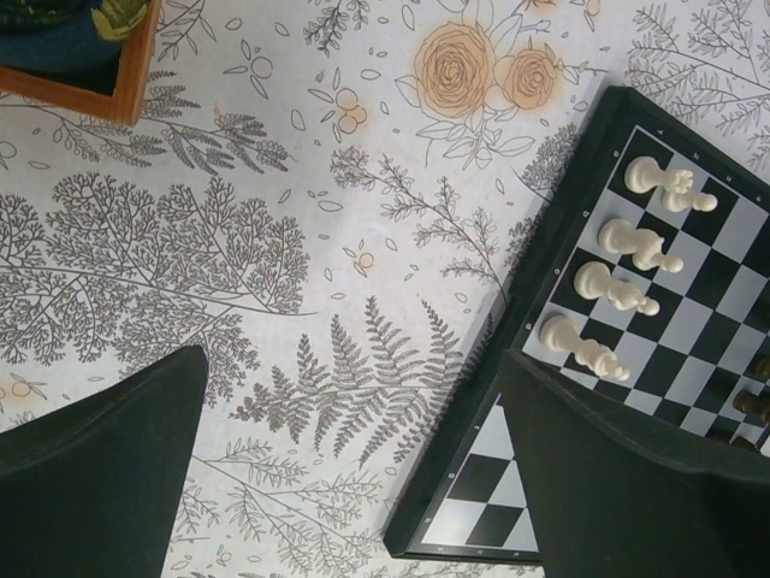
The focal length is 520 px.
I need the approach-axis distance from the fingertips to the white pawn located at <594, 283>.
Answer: 9.3 cm.
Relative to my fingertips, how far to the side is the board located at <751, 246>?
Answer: Right 23.7 cm.
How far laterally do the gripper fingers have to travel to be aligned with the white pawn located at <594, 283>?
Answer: Right 12.1 cm.
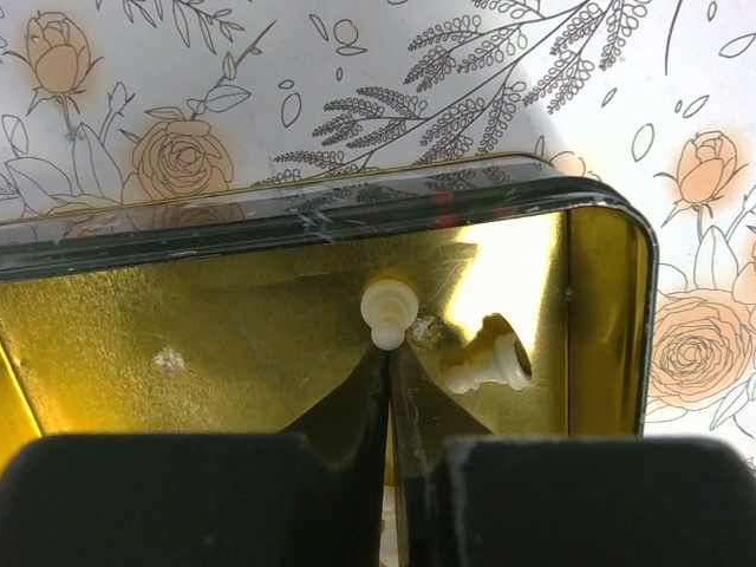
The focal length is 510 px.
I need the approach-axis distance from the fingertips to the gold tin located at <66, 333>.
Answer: 0.5 cm.
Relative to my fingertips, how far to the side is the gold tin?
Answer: Left 9.7 cm.
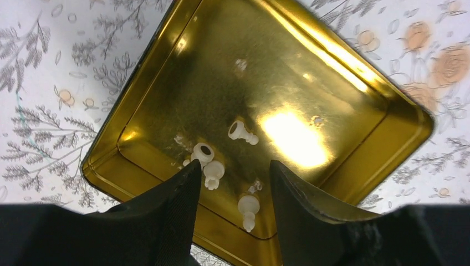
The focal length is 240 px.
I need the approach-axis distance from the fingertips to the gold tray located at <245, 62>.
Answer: 7.9 cm.
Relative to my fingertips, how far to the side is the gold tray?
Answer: Right 0.7 cm.
